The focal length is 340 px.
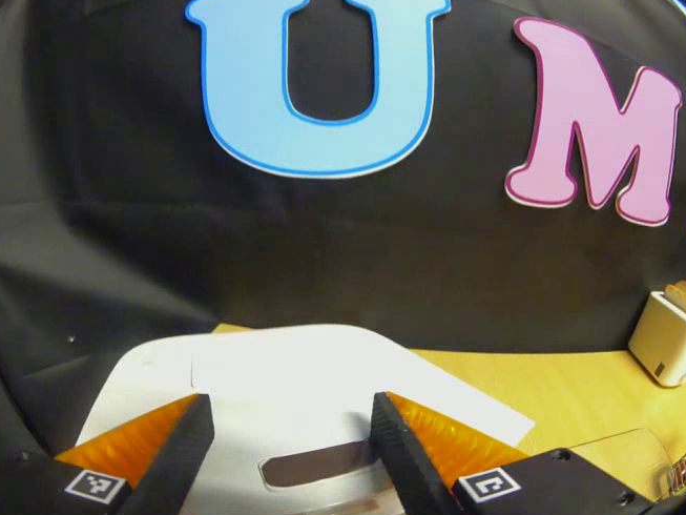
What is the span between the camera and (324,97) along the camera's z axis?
1.187 feet

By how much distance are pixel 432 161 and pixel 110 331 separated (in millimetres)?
656

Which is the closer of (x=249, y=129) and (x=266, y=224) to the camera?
(x=249, y=129)

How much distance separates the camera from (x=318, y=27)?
0.321 meters

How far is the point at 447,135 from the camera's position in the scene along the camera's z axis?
375 mm

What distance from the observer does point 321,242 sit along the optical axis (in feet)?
1.531

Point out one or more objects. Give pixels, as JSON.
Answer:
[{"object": "small white toaster", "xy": [670, 336]}, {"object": "white rice cooker", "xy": [292, 495]}]

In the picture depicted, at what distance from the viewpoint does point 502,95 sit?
342 mm

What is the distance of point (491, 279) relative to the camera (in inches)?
18.92

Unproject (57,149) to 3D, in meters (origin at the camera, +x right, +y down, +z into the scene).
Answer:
(-0.480, -0.218, 0.392)

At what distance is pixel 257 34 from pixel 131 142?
0.253 m

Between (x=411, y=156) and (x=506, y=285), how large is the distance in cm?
27.2

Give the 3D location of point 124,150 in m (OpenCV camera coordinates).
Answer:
(-0.319, -0.185, 0.399)

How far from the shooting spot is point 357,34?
323mm

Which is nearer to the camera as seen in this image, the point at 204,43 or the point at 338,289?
the point at 204,43

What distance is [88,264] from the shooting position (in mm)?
485

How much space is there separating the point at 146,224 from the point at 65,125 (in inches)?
10.15
